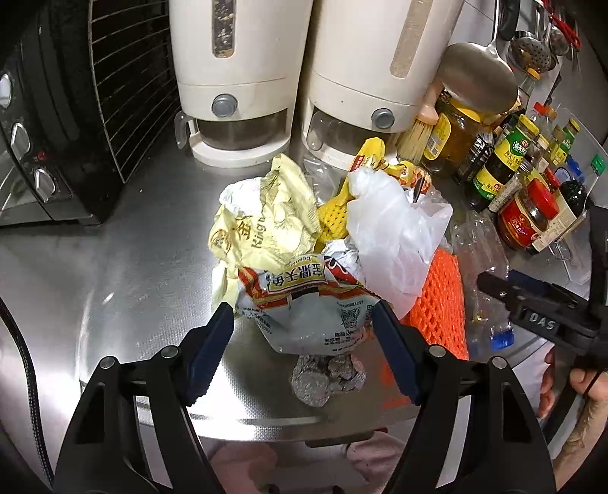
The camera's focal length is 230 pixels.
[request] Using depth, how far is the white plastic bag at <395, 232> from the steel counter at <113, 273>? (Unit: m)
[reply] 0.266 m.
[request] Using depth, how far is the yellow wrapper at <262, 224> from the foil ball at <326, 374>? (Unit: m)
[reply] 0.116 m.
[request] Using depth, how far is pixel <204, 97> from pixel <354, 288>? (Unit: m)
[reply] 0.234 m.
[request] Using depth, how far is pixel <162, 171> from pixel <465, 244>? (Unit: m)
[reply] 0.404 m.
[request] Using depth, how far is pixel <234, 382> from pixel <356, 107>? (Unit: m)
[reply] 0.298 m.
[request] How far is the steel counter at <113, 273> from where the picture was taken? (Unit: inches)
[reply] 7.3 in.
